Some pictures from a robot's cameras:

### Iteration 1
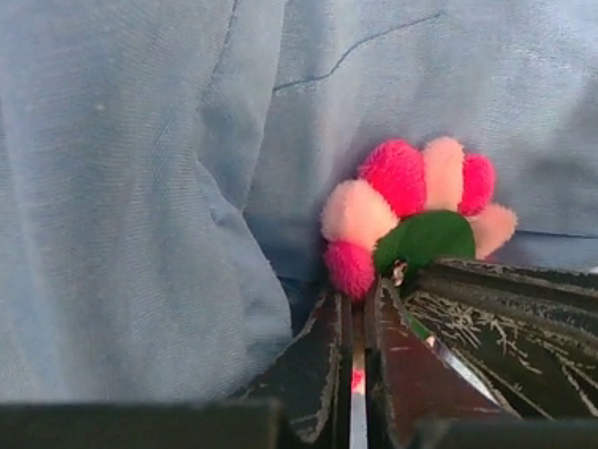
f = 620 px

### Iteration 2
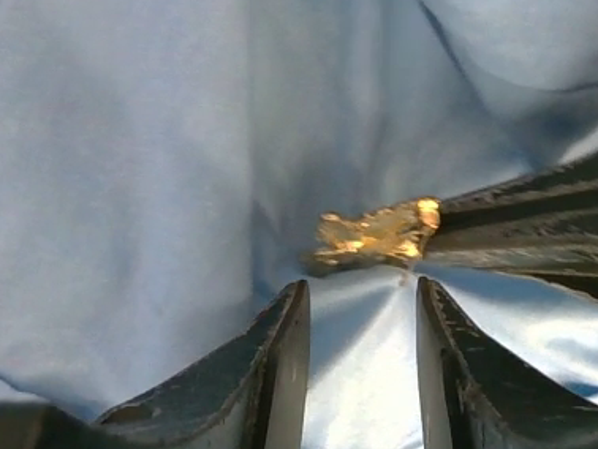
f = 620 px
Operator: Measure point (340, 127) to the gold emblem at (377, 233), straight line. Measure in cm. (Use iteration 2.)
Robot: About 2.7 cm apart.
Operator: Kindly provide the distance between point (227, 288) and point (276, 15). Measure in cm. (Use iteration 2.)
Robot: Somewhere around 6.5 cm.
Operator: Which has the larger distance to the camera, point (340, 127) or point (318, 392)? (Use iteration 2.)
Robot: Point (318, 392) sits farther back.
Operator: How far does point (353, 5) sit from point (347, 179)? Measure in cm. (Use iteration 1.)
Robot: approx 3.6 cm
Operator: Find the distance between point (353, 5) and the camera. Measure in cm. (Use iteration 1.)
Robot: 11.9 cm.
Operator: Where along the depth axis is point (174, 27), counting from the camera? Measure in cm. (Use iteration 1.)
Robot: Roughly 9.2 cm.
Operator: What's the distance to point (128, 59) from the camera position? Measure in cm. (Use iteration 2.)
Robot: Approximately 12.9 cm.
